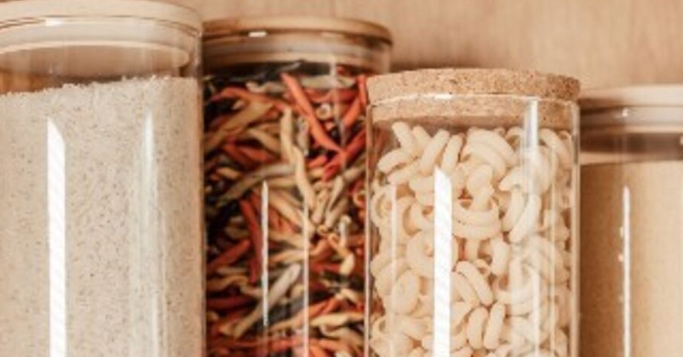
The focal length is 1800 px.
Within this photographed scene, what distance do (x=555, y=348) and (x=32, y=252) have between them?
1.06ft

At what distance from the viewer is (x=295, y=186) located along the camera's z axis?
46.2 inches

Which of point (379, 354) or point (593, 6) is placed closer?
point (379, 354)

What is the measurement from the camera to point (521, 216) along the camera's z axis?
1.10m

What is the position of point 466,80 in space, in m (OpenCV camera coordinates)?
(0.08, -0.06, 1.12)

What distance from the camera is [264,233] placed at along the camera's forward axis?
1171 mm

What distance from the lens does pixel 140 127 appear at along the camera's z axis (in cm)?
109

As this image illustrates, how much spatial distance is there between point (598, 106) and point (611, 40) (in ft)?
0.50

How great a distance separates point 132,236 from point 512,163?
9.4 inches

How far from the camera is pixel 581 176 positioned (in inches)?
46.9

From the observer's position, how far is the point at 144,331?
107 cm

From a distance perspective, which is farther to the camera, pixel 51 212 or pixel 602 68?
pixel 602 68

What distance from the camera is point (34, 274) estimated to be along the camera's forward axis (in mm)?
1075

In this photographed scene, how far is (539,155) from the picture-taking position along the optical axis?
1123mm

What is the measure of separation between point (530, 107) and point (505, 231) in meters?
0.08

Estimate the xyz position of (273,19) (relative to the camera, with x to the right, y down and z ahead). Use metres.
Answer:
(-0.05, -0.10, 1.19)

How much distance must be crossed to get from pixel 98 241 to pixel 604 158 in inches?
14.9

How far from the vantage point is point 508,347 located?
1091 millimetres

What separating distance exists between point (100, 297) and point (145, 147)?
0.31 ft

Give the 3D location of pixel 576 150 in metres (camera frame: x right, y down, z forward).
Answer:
(0.15, -0.02, 1.15)

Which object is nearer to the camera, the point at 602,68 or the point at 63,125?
the point at 63,125
